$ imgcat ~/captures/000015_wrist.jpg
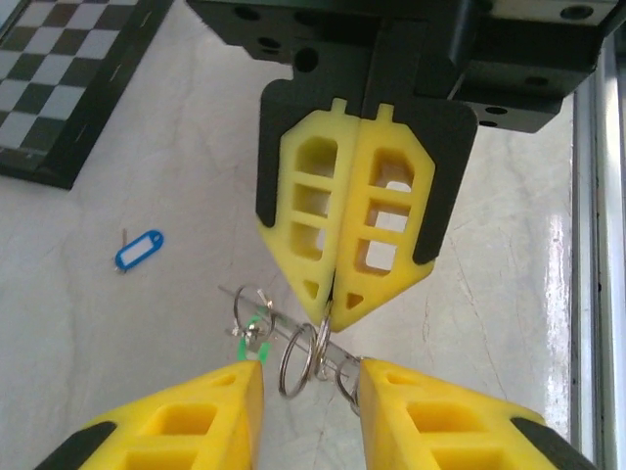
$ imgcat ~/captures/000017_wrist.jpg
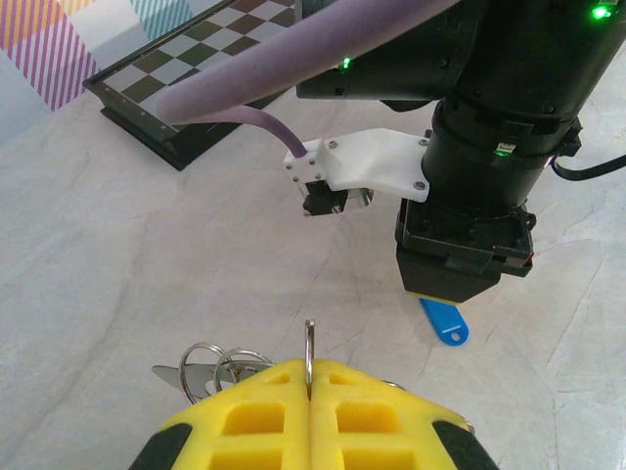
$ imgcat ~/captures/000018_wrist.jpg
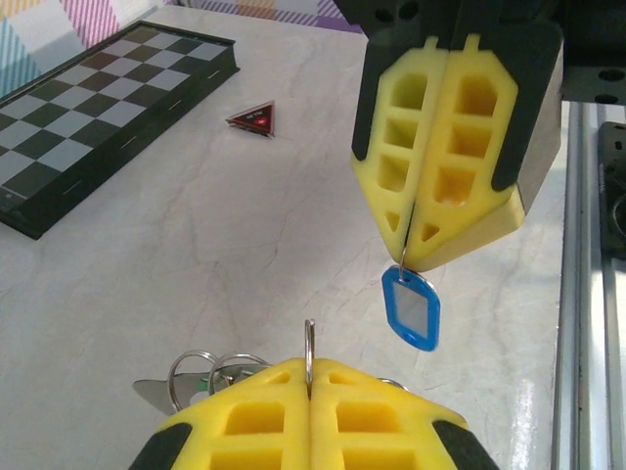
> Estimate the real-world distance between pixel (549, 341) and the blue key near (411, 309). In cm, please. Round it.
22 cm.
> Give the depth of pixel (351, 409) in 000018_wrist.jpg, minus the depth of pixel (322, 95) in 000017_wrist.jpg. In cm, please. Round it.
-7 cm.
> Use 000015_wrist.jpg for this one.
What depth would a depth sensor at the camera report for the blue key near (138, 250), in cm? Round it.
35 cm.
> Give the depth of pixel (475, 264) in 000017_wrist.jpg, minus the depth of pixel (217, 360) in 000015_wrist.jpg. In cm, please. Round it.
-11 cm.
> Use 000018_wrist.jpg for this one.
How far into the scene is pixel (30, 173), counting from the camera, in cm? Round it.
37 cm.
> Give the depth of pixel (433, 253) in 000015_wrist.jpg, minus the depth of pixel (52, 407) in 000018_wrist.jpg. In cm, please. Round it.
-18 cm.
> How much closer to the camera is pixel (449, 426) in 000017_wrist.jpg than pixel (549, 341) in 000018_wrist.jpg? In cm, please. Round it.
22 cm.
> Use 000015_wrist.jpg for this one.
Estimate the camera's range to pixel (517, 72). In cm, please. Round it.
10 cm.
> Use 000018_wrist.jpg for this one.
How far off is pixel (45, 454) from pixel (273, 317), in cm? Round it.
18 cm.
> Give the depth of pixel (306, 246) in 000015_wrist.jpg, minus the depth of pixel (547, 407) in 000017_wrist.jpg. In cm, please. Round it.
-13 cm.
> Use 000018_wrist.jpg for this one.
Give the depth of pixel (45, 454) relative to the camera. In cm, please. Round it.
25 cm.
